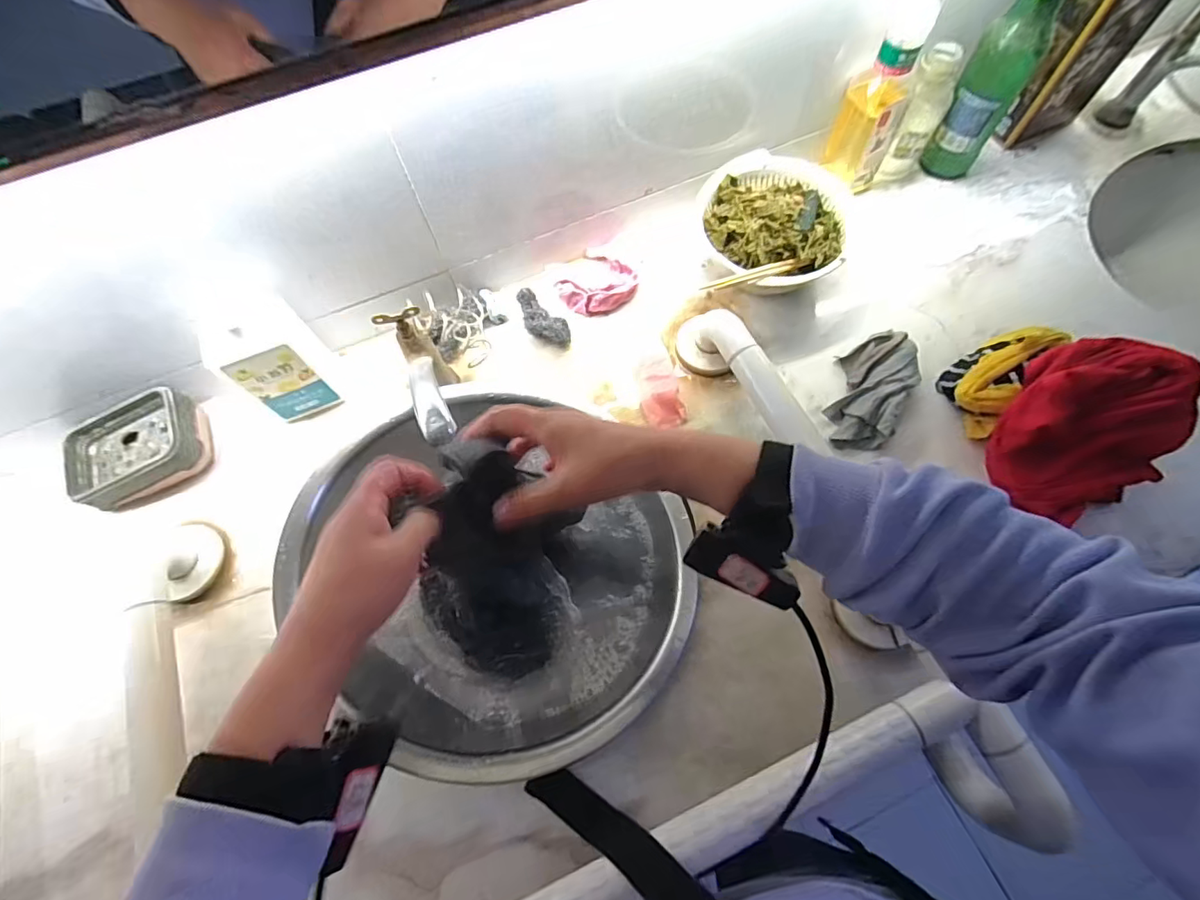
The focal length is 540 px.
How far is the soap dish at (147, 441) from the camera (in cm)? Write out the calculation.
Endpoints: (65, 488), (209, 419)
Real span ≈ 16.8 cm
Span in pixels = sqrt((209 - 65)^2 + (488 - 419)^2) = 160 px
Depth = focal length * real span / span in pixels = 540 * 16.8 / 160 = 56.7 cm
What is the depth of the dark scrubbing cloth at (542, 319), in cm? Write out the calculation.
Endpoints: (516, 297), (570, 344)
Real span ≈ 8.2 cm
Span in pixels = sqrt((570 - 516)^2 + (344 - 297)^2) = 72 px
Depth = focal length * real span / span in pixels = 540 * 8.2 / 72 = 61.5 cm
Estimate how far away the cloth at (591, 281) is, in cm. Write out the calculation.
Endpoints: (553, 284), (639, 284)
Real span ≈ 10.2 cm
Span in pixels = 639 - 553 = 86 px
Depth = focal length * real span / span in pixels = 540 * 10.2 / 86 = 64.0 cm
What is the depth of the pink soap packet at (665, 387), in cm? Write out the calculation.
Endpoints: (649, 356), (670, 427)
Real span ≈ 8.2 cm
Span in pixels = sqrt((670 - 649)^2 + (427 - 356)^2) = 74 px
Depth = focal length * real span / span in pixels = 540 * 8.2 / 74 = 59.8 cm
